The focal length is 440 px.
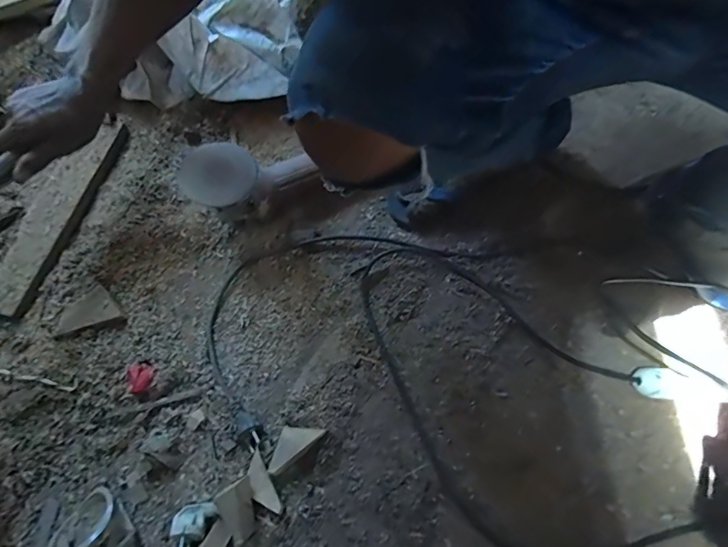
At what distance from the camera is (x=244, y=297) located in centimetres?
60.7

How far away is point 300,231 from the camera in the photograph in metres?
0.633

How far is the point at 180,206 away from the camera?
0.657m

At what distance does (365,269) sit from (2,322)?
0.473m

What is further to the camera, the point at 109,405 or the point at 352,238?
the point at 352,238

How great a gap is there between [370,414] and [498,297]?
22.4 centimetres

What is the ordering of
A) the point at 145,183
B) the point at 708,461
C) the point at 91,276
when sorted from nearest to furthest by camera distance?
the point at 708,461, the point at 91,276, the point at 145,183

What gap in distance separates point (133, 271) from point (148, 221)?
79 mm

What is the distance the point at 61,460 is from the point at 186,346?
0.182 m

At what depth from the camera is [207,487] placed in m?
0.508

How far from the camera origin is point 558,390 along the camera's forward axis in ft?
1.773

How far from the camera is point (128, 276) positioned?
0.613 m

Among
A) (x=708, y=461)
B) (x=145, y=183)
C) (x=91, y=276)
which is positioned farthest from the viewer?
(x=145, y=183)

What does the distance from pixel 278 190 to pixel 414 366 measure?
0.967ft

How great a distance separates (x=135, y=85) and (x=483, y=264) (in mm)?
587

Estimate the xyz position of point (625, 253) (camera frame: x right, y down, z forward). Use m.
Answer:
(0.342, -0.026, 0.582)

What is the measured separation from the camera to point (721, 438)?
1.651 ft

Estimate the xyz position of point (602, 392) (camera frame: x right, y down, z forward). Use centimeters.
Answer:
(28.6, 14.2, 53.2)

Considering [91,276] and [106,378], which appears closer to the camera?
[106,378]

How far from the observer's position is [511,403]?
53.6cm

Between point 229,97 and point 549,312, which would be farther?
point 229,97

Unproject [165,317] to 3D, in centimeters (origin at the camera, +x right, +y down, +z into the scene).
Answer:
(-26.6, 5.9, 59.4)

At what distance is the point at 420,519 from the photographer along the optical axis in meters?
0.484
